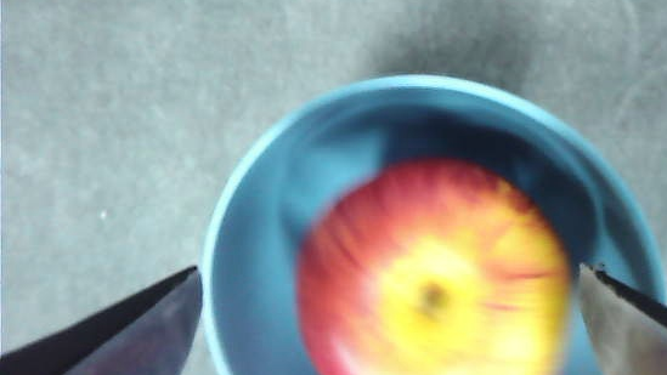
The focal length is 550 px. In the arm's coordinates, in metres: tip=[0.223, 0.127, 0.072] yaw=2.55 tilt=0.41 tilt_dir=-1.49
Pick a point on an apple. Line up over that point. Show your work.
Apple: at (435, 297)
Where the gripper would land: (398, 281)
Error right in the image: about 0.009 m
Error up in the image: about -0.003 m
Image right, in the arm's axes = (cos(yaw), sin(yaw)) = (cos(2.55), sin(2.55)) = (-0.830, 0.558)
Image up, in the arm's axes = (-sin(yaw), cos(yaw)) = (-0.558, -0.830)
Move = error right * image right + error up * image up = 0.009 * (-0.830, 0.558) + (-0.003) * (-0.558, -0.830) = (-0.006, 0.008) m
New position = tip + move = (0.223, 0.127) + (-0.006, 0.008) = (0.217, 0.135) m
Distance to move = sqrt((-0.006)^2 + 0.008^2) = 0.010 m
Lined up already (within 0.02 m)? 0.010 < 0.02, so yes
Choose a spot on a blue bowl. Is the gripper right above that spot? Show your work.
Blue bowl: at (250, 250)
Where the gripper would land: (398, 281)
Error right in the image: about -0.051 m
Error up in the image: about 0.001 m
Image right, in the arm's axes = (cos(yaw), sin(yaw)) = (cos(2.55), sin(2.55)) = (-0.830, 0.558)
Image up, in the arm's axes = (-sin(yaw), cos(yaw)) = (-0.558, -0.830)
Move = error right * image right + error up * image up = -0.051 * (-0.830, 0.558) + 0.001 * (-0.558, -0.830) = (0.042, -0.029) m
New position = tip + move = (0.223, 0.127) + (0.042, -0.029) = (0.265, 0.098) m
Distance to move = sqrt(0.042^2 + (-0.029)^2) = 0.051 m
Lined up (within 0.02 m)? 0.051 >= 0.02, so no
